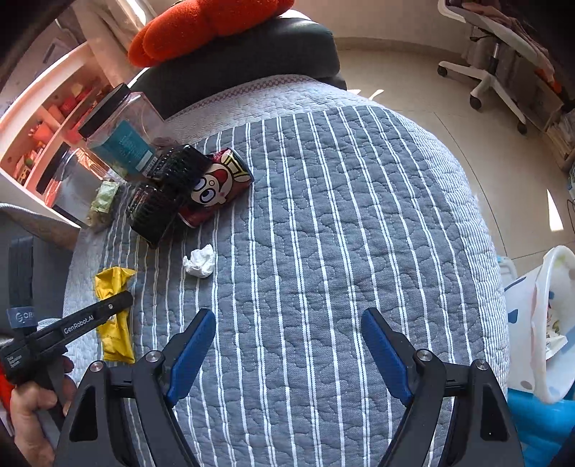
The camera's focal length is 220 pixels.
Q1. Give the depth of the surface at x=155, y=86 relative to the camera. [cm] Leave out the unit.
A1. 30.0

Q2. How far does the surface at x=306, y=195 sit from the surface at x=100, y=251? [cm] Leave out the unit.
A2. 34.6

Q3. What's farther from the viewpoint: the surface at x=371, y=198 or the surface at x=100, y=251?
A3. surface at x=100, y=251

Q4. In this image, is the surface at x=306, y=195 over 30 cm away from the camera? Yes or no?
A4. no

